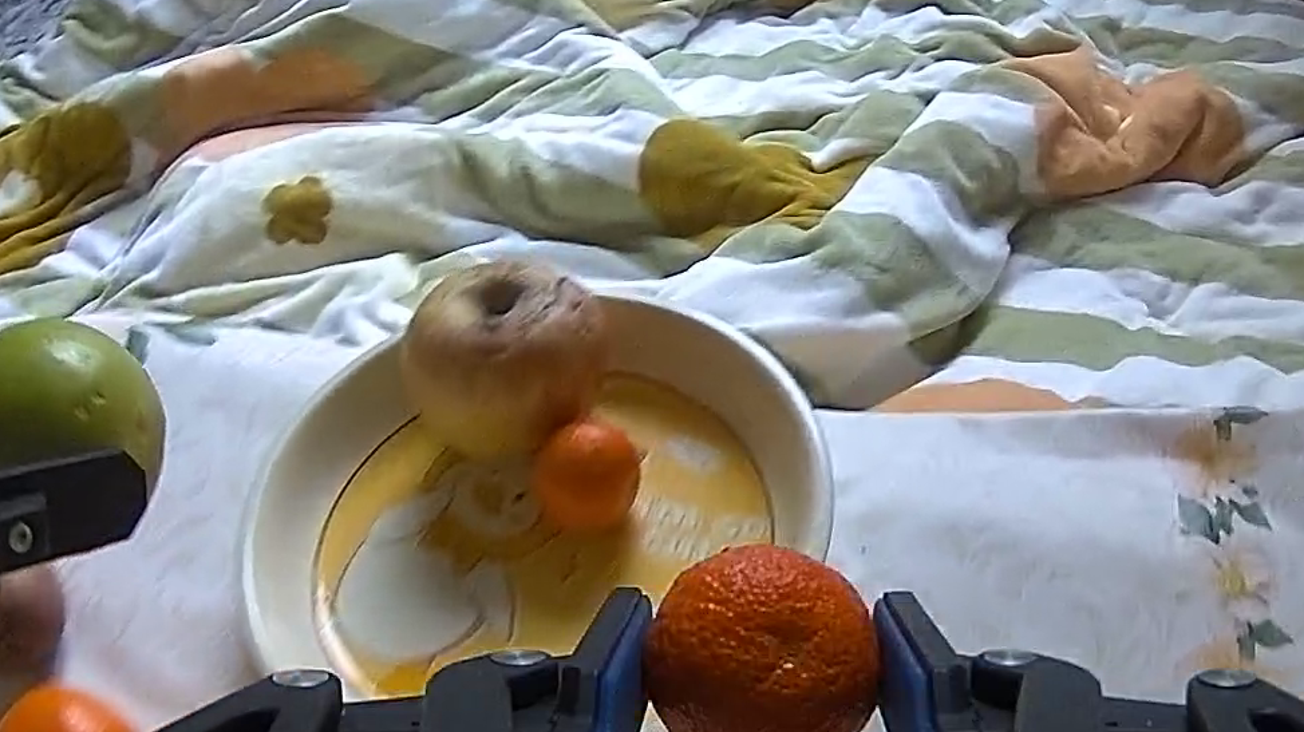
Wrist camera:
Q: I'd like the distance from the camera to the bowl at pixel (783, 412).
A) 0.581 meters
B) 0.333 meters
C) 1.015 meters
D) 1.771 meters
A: B
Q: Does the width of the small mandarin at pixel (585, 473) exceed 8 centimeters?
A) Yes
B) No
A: B
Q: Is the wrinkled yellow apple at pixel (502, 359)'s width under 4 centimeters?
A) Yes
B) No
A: B
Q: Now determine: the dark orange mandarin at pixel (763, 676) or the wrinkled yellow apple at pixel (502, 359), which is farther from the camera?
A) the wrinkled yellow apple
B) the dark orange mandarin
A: A
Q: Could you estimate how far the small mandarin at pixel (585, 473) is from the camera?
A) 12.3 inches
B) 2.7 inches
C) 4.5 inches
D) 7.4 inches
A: A
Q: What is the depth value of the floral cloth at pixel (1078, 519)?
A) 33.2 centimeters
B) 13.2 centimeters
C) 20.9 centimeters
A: A
